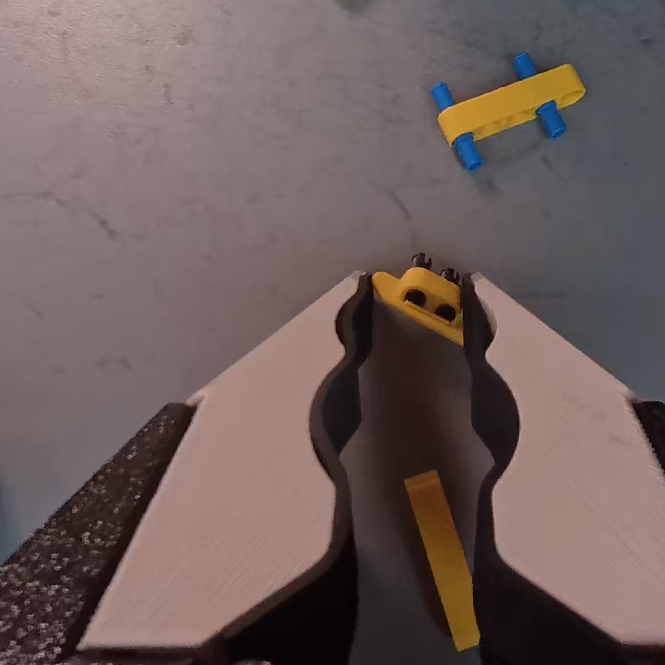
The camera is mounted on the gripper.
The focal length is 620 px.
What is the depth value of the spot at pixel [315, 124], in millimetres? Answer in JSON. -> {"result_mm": 168}
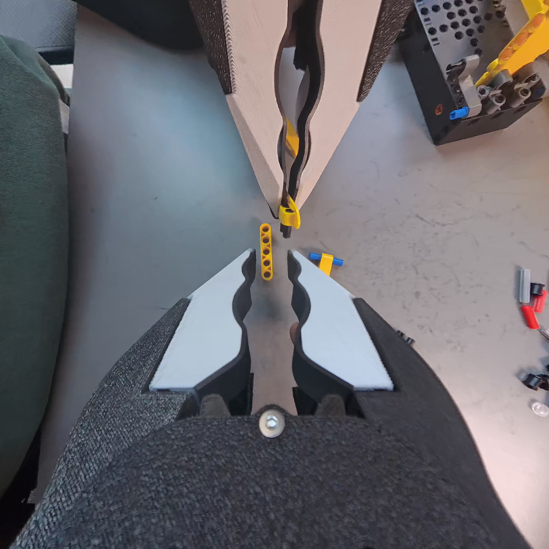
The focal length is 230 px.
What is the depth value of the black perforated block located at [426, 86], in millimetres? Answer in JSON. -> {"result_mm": 167}
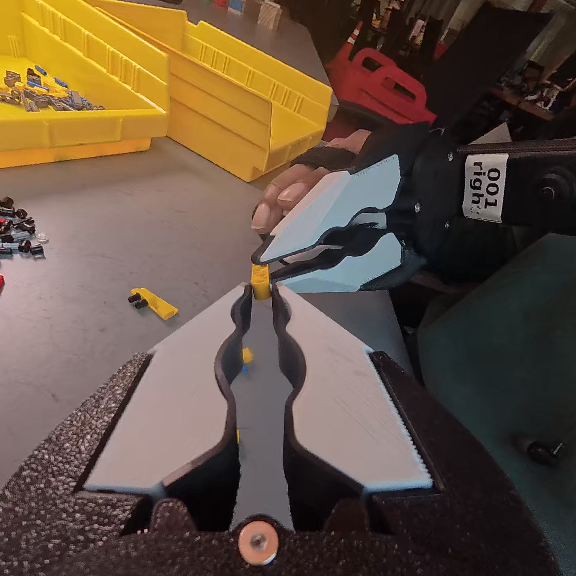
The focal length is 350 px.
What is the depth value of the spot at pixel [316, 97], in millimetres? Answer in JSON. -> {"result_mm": 575}
